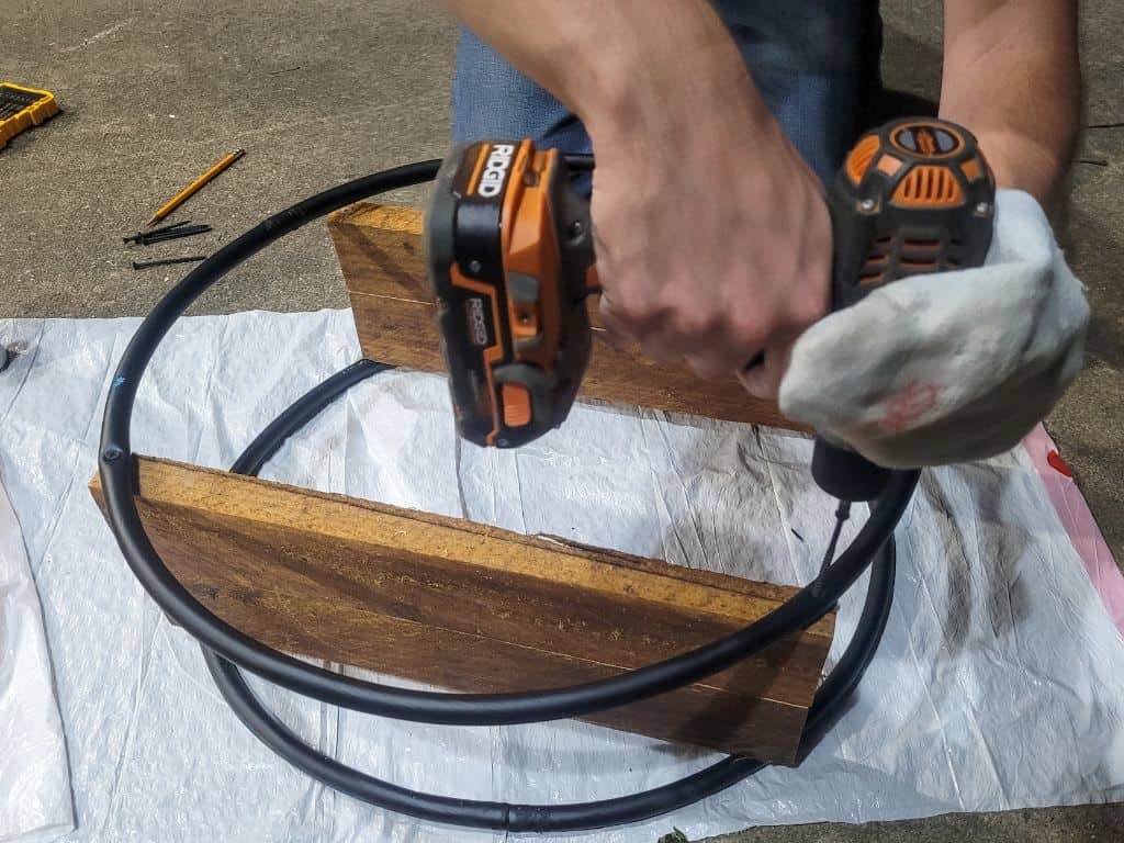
Query: I need to know: is the dirty white glove at pixel (948, 352) nearer the camera than the pencil at pixel (194, 187) is? Return a boolean.
Result: true
Query: Which one is farther, camera-wise: pixel (237, 32) or the orange power drill at pixel (551, 267)?
Result: pixel (237, 32)
Query: Give the depth of pixel (565, 47) relative to the camera. [inches] Leave out the unit.
Result: 19.0
Query: Of pixel (391, 520) and pixel (708, 413), is the latter farther from the camera? Return a boolean.
Result: true
Query: How far from the dirty white glove at pixel (948, 352) is the pencil at pixel (194, 187) in inches? Leave out the unit.
Result: 35.5
